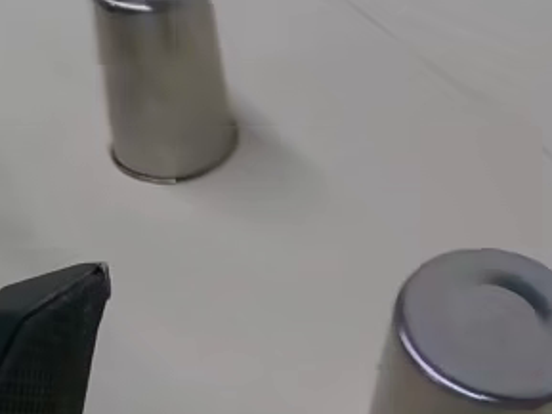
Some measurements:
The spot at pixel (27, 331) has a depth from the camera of 7 cm.
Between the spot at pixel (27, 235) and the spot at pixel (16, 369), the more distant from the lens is the spot at pixel (27, 235).
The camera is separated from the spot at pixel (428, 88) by 37 cm.
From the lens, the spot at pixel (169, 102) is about 31 cm away.
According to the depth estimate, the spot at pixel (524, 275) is 18 cm from the camera.
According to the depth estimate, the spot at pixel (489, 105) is 36 cm from the camera.
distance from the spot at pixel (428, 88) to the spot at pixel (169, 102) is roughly 14 cm
